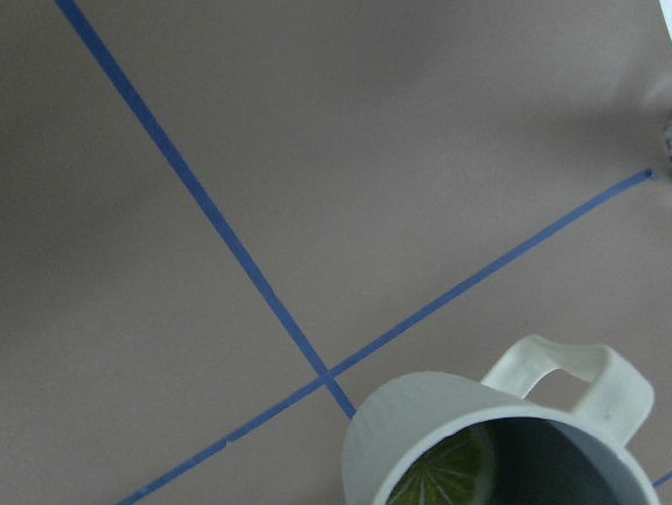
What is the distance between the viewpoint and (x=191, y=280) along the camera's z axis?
40.6cm

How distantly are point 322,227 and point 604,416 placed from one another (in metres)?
0.26

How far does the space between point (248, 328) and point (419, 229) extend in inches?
6.41

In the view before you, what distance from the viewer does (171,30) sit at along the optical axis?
0.35 m

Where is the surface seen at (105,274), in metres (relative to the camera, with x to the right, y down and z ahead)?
(-0.168, 0.016, 0.385)

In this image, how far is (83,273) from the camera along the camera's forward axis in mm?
381

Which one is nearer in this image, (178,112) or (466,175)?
(178,112)

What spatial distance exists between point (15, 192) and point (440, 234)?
1.048 feet

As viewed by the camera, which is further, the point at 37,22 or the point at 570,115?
the point at 570,115

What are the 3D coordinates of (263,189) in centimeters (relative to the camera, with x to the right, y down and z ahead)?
(-5.4, -4.7, 39.9)

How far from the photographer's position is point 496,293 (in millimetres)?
490

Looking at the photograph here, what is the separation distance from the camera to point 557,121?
1.475ft

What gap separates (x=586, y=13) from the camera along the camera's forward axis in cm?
42.6

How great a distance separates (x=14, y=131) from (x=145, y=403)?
0.22 metres

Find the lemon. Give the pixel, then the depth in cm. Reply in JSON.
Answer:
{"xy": [440, 477], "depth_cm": 22.0}

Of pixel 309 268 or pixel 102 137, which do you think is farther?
pixel 309 268

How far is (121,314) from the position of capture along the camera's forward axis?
0.40m

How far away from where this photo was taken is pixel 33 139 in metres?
0.34
